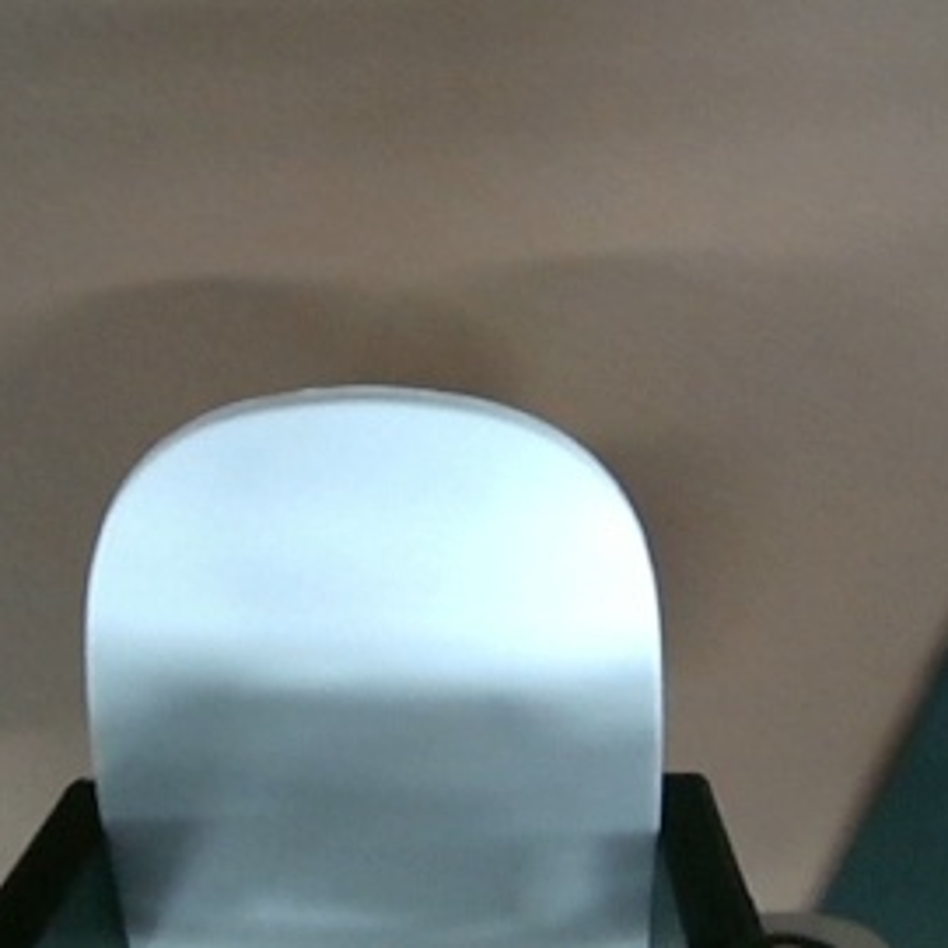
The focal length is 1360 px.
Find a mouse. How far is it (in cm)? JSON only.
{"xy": [376, 599], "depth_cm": 13.2}
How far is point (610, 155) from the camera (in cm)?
16.2
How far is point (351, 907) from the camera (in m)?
0.14
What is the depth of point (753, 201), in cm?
16.6
